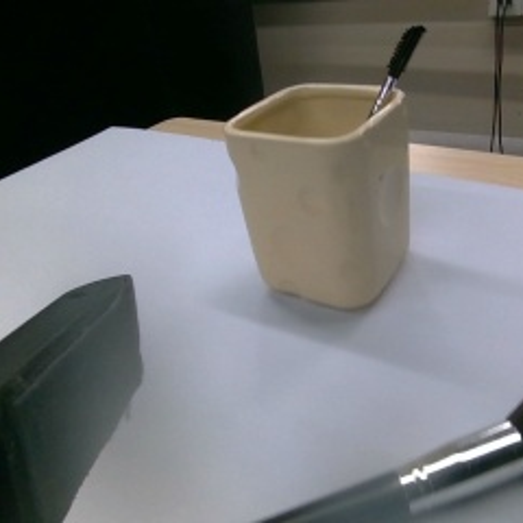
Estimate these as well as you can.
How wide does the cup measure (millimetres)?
Just about 97 mm.
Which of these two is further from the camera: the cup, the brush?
The cup, by depth.
